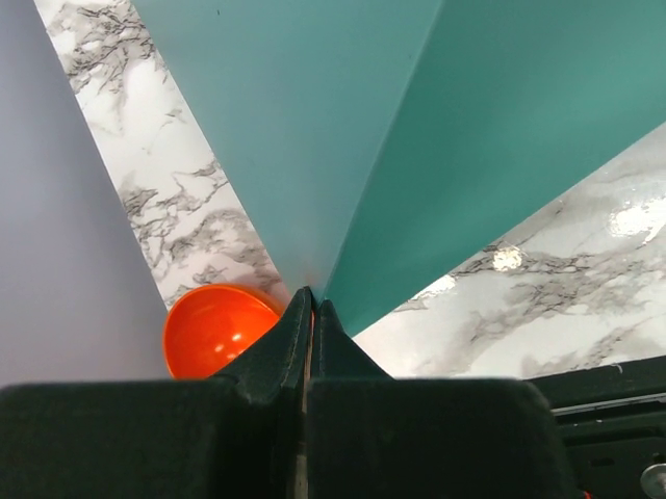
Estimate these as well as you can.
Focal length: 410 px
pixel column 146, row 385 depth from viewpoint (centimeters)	3.4
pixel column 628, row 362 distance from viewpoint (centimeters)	27.0
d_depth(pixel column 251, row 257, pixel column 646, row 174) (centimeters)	9.1
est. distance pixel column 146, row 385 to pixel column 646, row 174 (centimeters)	29.7
